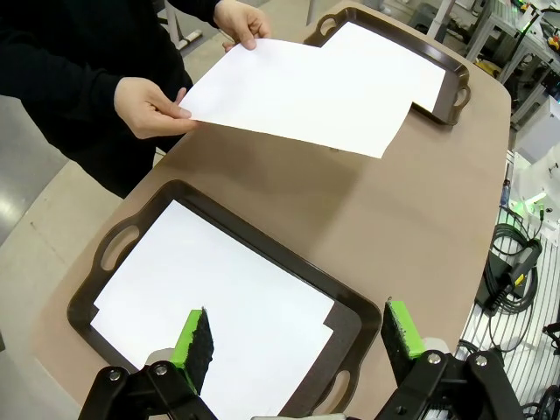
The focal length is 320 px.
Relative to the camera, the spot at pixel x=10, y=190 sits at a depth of 137 cm.
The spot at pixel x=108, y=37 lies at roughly 45 cm from the camera.
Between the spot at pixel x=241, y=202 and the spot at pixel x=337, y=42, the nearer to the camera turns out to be the spot at pixel x=241, y=202.
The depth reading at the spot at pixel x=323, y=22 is 69 cm.
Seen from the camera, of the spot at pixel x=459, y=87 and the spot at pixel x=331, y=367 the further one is the spot at pixel x=459, y=87.
